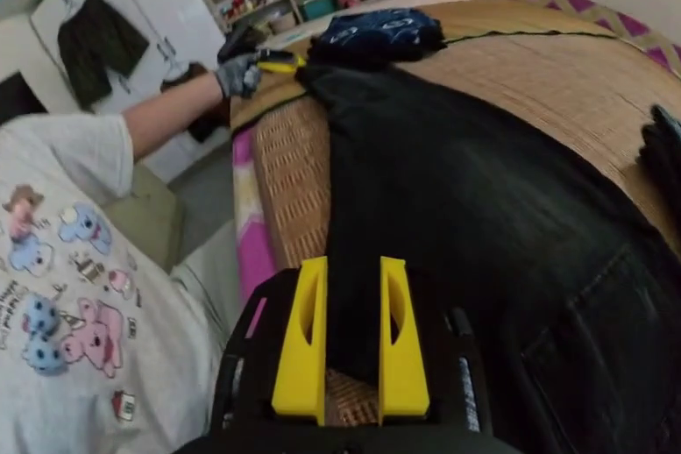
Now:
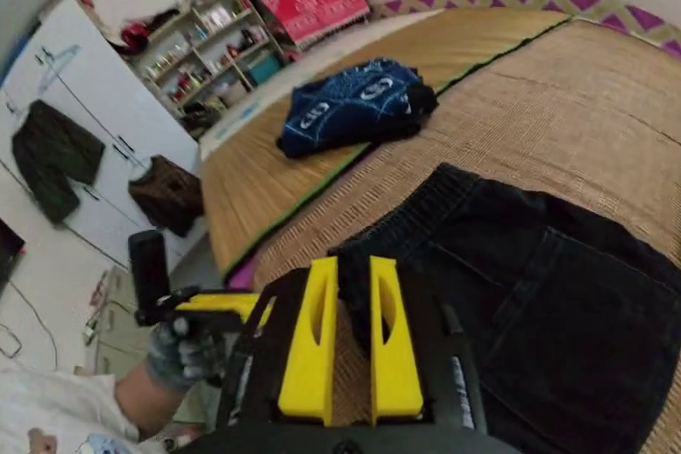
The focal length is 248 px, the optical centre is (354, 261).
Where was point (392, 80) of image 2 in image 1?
[412, 20]
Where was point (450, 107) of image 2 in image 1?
[455, 50]
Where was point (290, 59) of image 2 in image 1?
[345, 4]
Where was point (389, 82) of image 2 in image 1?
[409, 21]
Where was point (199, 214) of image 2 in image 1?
[221, 123]
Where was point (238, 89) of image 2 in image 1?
[289, 20]
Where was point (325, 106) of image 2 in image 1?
[354, 29]
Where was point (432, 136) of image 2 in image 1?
[430, 62]
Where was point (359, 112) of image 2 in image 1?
[377, 36]
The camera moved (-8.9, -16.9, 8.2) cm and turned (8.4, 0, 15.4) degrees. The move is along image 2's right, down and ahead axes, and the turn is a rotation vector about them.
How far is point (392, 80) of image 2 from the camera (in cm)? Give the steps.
In image 1: (412, 20)
Lens distortion: too large to triangulate
Depth ≈ 43.7 cm
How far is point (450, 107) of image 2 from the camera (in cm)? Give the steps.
In image 1: (455, 50)
Lens distortion: too large to triangulate
Depth ≈ 43.5 cm
